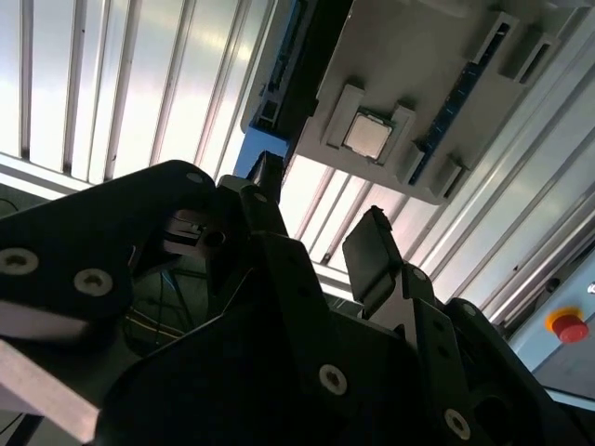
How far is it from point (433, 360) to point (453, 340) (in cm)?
1.3

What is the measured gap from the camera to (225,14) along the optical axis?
287 millimetres

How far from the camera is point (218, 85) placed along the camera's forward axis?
316 millimetres

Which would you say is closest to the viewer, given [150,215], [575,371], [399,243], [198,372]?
[198,372]

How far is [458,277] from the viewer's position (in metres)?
0.41

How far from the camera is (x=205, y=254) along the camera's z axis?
10.4 centimetres

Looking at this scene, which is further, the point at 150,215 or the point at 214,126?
the point at 214,126

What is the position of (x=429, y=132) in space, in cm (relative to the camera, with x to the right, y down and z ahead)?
(11.6, -7.7, 31.9)

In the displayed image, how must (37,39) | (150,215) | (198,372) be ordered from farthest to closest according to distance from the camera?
1. (37,39)
2. (150,215)
3. (198,372)

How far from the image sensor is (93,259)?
69 mm

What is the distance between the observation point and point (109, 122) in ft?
1.10

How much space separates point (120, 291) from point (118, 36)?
0.31 meters

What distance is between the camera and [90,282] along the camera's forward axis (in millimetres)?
65

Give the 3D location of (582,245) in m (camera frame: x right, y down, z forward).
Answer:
(0.300, 0.025, 0.381)

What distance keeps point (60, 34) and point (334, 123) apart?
236 millimetres

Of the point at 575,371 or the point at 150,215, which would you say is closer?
the point at 150,215

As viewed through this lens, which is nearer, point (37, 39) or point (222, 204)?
point (222, 204)

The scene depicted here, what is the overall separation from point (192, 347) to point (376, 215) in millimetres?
97

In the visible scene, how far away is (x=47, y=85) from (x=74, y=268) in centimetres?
33.7

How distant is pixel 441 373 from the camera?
7.7cm

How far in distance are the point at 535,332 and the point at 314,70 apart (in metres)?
0.40

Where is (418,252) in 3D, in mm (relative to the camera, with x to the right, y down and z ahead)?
(133, 33, 398)

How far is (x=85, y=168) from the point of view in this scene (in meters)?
0.36
